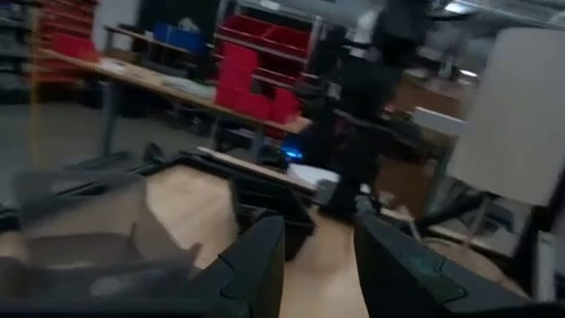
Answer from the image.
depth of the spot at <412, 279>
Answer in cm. ~6.8 cm
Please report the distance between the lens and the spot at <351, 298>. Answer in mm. ~482 mm
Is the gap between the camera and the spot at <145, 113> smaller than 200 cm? Nope
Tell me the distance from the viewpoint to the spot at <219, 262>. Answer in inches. ~2.8 in
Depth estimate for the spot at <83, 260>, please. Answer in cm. ~40.3 cm
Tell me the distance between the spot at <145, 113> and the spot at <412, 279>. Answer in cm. ~483.1 cm
